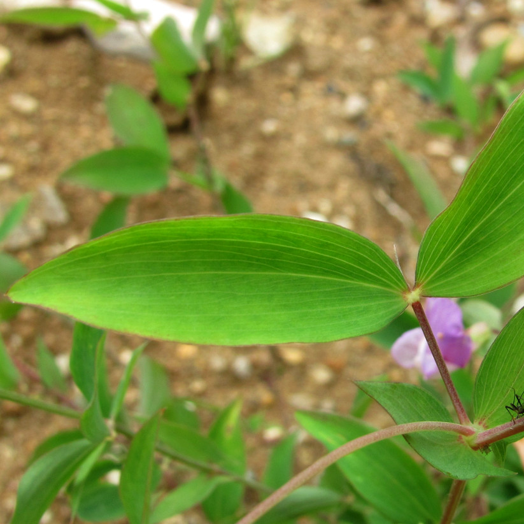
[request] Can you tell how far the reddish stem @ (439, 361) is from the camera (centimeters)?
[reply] approximately 10.4 cm
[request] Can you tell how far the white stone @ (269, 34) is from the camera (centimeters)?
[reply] approximately 33.1 cm
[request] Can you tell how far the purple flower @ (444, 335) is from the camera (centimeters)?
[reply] approximately 13.0 cm
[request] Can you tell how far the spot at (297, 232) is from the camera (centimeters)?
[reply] approximately 10.0 cm
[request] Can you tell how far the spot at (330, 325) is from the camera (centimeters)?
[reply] approximately 10.3 cm
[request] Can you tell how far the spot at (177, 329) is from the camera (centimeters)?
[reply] approximately 9.8 cm
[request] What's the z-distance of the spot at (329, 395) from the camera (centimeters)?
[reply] approximately 25.9 cm
